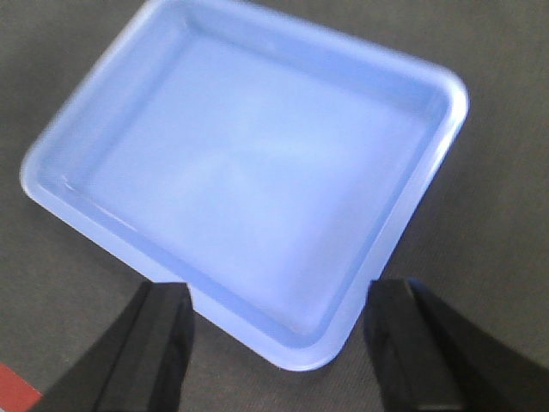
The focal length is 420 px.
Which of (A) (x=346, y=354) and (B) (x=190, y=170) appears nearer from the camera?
(A) (x=346, y=354)

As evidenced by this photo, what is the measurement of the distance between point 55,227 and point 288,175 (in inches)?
9.46

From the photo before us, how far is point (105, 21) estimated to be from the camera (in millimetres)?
526

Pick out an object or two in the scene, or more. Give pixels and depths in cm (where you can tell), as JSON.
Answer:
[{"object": "blue tray", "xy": [250, 172], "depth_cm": 39.7}, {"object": "red strip", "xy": [15, 388]}]

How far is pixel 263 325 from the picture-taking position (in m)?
0.332

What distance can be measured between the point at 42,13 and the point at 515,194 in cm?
58.6

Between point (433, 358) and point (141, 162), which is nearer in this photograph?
point (433, 358)

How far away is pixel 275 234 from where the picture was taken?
0.370 metres

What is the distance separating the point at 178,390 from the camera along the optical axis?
10.0 cm

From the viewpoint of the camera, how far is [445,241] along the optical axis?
0.334m

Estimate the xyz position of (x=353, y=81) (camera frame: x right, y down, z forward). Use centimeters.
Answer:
(7.4, -11.8, 40.0)

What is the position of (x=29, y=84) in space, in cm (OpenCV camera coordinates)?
(-29.6, -14.7, 51.5)

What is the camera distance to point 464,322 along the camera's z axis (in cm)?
8.9

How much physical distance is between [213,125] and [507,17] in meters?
0.293

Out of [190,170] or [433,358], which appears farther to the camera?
[190,170]

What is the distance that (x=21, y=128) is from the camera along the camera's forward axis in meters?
0.486

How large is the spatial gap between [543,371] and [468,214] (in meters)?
0.287

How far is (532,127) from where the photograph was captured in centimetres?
34.9
